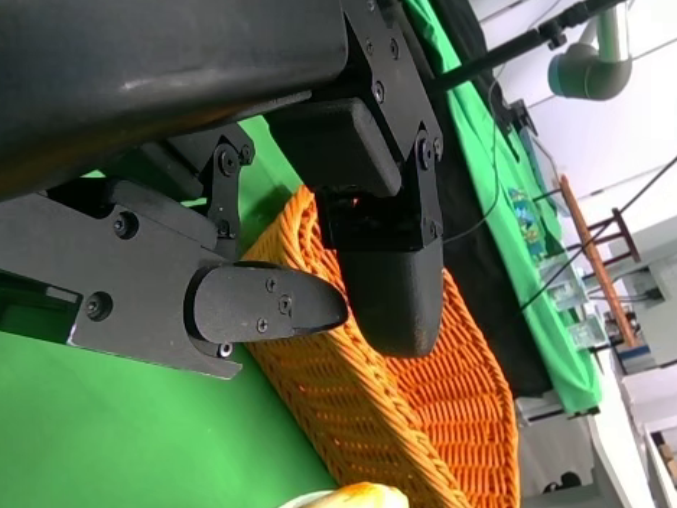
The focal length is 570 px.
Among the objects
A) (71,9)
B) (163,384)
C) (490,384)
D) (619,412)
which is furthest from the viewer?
(619,412)

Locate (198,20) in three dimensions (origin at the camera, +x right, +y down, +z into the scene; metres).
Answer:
(-0.019, -0.031, 0.075)

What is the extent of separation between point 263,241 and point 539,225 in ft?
2.605

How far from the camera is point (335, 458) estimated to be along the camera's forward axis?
371mm

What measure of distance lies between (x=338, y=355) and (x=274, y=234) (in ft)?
0.257

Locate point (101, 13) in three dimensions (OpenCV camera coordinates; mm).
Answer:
(-27, -28, 65)

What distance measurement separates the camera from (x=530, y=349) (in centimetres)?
98.8

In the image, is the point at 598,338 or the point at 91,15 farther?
the point at 598,338

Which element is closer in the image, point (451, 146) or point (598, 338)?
point (451, 146)

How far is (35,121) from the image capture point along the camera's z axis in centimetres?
6.3

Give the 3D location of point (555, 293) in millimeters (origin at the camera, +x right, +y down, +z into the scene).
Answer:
(380, 70, 984)

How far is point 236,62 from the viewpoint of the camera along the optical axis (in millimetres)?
81

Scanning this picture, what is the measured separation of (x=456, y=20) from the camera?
1060mm

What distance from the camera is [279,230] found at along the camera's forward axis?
1.049 feet

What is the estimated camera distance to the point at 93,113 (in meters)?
0.067

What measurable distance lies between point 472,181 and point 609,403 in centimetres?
92.2

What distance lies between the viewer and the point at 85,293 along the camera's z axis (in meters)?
0.102

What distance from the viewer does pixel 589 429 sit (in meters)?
1.188

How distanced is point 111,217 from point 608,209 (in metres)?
1.962

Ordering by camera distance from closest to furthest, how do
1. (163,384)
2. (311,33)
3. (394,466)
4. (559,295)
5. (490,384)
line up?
(311,33)
(163,384)
(394,466)
(490,384)
(559,295)

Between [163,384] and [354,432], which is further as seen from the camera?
[354,432]

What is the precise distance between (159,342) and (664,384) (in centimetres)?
430.5
